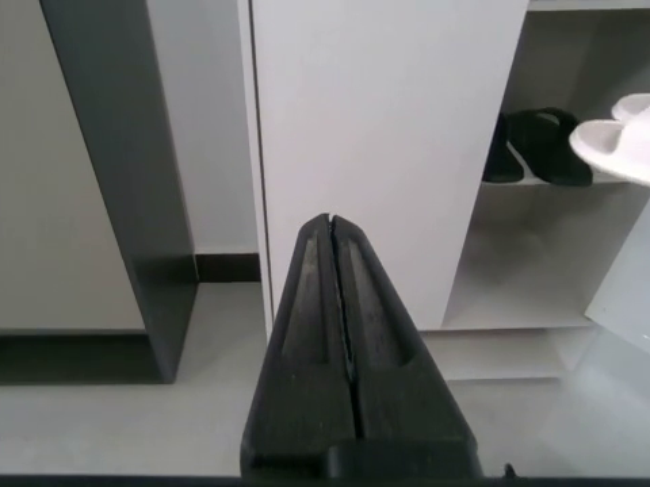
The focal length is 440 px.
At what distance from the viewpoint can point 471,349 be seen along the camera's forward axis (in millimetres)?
793

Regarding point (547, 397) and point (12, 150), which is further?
point (547, 397)

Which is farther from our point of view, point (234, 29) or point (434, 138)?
point (234, 29)

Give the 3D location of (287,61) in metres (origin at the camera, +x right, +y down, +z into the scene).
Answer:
(-0.037, -0.172, 0.433)

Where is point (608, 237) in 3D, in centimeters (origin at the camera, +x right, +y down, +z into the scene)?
(38.6, -0.8, 65.3)

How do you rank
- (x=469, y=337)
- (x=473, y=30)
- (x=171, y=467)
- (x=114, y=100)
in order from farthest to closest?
(x=469, y=337) > (x=171, y=467) > (x=114, y=100) > (x=473, y=30)

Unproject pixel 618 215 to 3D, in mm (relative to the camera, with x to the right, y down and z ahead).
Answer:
(387, -36, 635)

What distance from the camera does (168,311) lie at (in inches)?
28.29

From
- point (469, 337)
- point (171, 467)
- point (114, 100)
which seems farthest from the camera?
point (469, 337)

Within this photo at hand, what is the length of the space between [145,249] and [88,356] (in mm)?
255

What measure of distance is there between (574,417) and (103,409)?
2.447 ft

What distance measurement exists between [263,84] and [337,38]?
0.08 metres

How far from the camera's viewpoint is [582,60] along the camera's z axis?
0.72 metres

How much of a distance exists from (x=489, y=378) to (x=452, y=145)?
442mm

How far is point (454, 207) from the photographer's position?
1.774 ft

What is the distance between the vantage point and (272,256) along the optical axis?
57.1 centimetres

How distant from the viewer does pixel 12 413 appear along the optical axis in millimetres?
689

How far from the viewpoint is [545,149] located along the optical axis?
2.129 ft

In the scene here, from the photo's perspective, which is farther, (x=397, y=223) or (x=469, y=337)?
(x=469, y=337)

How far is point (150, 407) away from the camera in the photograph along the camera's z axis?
2.322 feet

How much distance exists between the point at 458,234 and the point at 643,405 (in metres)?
0.47

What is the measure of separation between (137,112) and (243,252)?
0.36 meters

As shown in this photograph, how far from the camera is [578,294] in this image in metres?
0.72
